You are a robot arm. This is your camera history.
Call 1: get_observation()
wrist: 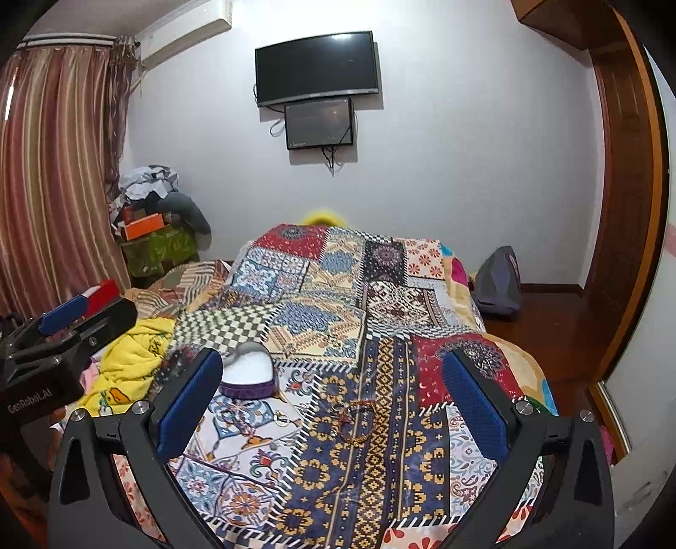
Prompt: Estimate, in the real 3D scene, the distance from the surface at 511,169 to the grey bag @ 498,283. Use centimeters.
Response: 73 cm

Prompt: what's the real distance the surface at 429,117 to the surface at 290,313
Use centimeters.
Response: 140 cm

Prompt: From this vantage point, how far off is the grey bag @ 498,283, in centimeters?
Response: 131 cm

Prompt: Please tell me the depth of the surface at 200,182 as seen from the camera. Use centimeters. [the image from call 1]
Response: 165 cm

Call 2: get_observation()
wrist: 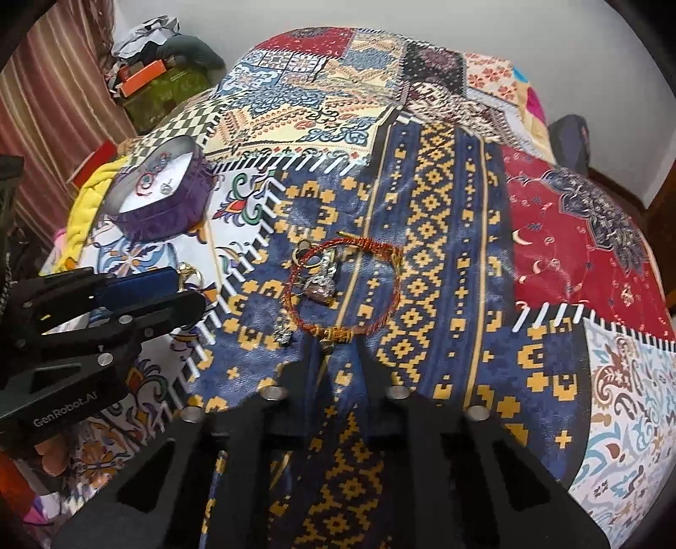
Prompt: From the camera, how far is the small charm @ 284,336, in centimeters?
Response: 13 cm

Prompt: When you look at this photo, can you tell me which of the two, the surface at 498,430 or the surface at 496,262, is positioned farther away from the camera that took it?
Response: the surface at 496,262

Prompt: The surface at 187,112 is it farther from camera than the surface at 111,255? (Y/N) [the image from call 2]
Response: Y

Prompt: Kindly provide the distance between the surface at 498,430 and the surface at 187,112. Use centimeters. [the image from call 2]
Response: 39 cm

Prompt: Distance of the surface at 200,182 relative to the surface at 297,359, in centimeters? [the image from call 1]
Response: 174 cm

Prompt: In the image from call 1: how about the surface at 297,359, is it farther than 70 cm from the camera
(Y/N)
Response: N

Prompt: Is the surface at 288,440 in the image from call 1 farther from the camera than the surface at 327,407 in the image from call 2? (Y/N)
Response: Y

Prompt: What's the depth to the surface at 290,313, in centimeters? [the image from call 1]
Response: 51 cm

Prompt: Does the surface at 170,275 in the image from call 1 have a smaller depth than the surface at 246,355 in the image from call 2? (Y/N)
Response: N

